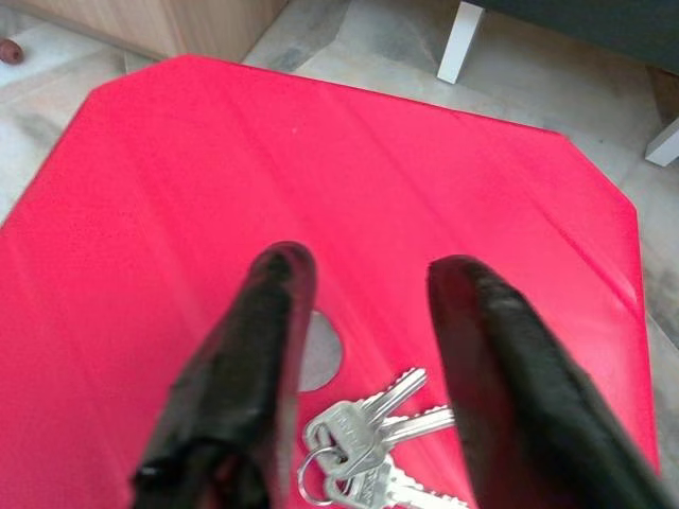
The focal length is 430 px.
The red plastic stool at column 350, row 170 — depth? 17.9 centimetres.
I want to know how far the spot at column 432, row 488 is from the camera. 12.7 centimetres.
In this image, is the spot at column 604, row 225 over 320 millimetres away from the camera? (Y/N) N.
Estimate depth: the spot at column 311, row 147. 18.3 centimetres.
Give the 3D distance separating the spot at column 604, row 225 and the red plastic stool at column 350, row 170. 10.9 centimetres.
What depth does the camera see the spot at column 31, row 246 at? 15.7 centimetres.
